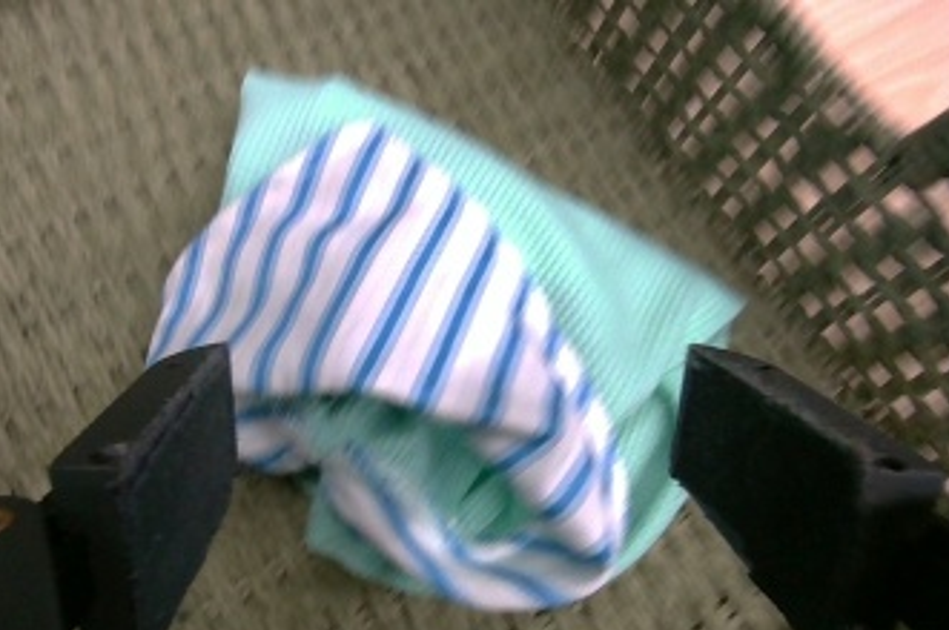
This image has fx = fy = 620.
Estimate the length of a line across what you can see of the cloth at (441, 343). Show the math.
Real span ≈ 12.0 cm
Endpoints: (345, 563), (518, 170)
Apparent span = sqrt((518 - 345)^2 + (563 - 170)^2) = 429 px
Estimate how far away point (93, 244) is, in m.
0.195
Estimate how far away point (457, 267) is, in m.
0.151
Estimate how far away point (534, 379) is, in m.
0.144
